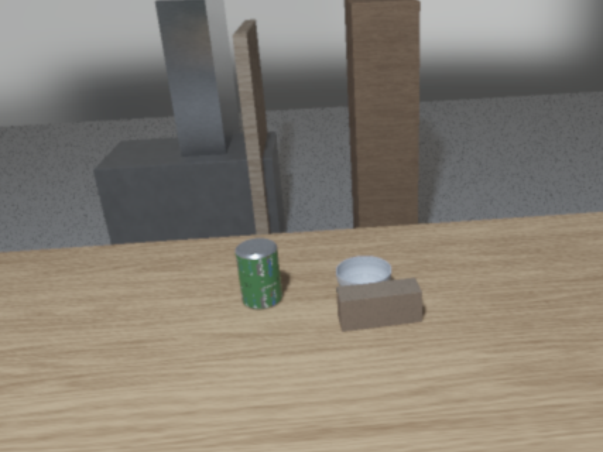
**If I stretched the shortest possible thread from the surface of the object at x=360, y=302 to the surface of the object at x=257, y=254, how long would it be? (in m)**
0.115 meters

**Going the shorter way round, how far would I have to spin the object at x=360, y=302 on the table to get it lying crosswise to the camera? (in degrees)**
5 deg

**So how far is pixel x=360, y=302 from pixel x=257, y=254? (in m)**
0.195 meters

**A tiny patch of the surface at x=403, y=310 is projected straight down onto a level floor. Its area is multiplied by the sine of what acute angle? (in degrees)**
0 deg

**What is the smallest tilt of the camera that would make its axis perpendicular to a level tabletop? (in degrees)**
65 deg

